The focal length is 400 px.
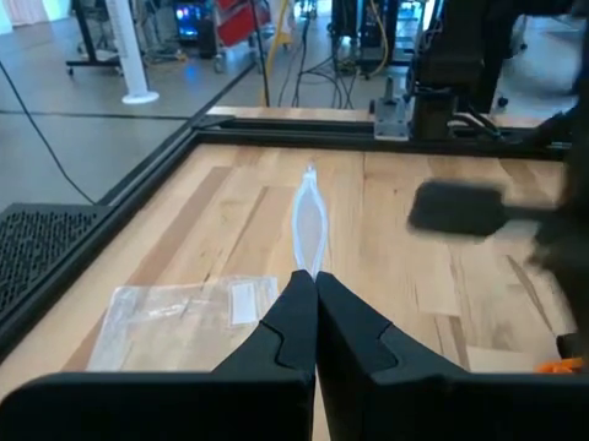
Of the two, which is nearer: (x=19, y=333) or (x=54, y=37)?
(x=19, y=333)

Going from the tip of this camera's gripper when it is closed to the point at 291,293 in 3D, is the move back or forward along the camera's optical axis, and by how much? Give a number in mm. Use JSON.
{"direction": "back", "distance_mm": 20}

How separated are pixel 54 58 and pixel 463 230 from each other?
544.7cm

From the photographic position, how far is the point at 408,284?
37.2 cm

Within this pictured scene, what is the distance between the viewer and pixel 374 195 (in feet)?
1.657

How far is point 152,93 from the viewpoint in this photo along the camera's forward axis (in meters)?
3.304

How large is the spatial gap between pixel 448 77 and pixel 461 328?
340 mm

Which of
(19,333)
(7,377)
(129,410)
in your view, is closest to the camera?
(129,410)

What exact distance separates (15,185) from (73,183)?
338 millimetres

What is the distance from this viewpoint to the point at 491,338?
0.320 metres

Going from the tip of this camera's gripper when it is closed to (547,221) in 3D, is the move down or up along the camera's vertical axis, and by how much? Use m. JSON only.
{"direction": "up", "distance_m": 0.020}

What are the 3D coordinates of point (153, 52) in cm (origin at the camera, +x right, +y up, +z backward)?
(-143.7, 172.3, -401.0)

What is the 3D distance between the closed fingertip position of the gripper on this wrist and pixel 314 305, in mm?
27

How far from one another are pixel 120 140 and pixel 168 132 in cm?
30.6

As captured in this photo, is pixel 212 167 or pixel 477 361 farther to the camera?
pixel 212 167

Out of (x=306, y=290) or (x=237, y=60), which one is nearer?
(x=306, y=290)

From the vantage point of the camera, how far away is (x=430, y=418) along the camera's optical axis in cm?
4.2

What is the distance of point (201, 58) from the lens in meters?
4.187

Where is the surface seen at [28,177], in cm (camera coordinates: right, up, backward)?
(-147.6, 24.2, -214.4)

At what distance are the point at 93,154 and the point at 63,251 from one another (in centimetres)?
224.5

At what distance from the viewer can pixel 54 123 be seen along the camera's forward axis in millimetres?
2830

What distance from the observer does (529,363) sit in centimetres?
30.0

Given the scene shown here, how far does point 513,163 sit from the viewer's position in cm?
56.6

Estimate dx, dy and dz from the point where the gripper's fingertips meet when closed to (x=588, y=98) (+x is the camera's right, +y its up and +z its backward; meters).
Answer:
(0.123, 0.074, -0.069)

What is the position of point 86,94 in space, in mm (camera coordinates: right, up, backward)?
(-1806, 1092, -3379)

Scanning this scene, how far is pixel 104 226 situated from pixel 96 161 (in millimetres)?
2106

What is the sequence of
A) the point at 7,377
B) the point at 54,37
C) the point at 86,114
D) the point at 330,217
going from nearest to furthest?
1. the point at 7,377
2. the point at 330,217
3. the point at 86,114
4. the point at 54,37
